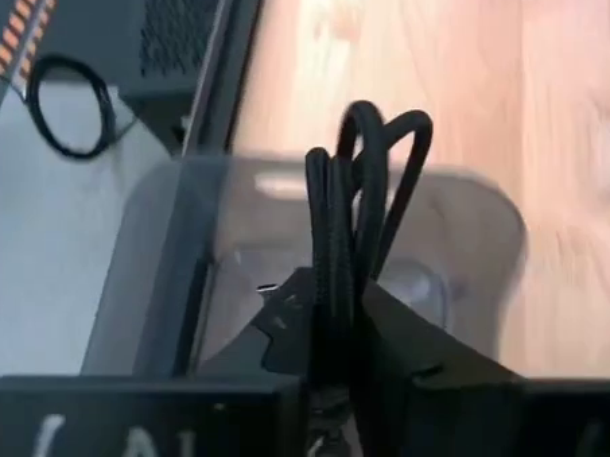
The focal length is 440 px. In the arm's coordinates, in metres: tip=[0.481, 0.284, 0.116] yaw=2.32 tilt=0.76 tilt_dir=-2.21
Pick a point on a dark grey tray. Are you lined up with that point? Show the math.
Dark grey tray: at (168, 241)
Spot straight below the gripper: (326, 294)
Error right in the picture ≈ -0.065 m
Error up in the picture ≈ 0.034 m
Picture right, in the arm's axes = (cos(yaw), sin(yaw)) = (cos(2.32), sin(2.32)) = (-0.681, 0.732)
Picture up, in the arm's axes = (-sin(yaw), cos(yaw)) = (-0.732, -0.681)
Move = error right · picture right + error up · picture up = -0.065 · (-0.681, 0.732) + 0.034 · (-0.732, -0.681) = (0.019, -0.071) m
New position = tip + move = (0.481, 0.284) + (0.019, -0.071) = (0.500, 0.213) m
Distance to move = √(0.019² + (-0.071)²) = 0.073 m
Lined up (within 0.02 m)? 0.073 ≥ 0.02, so no
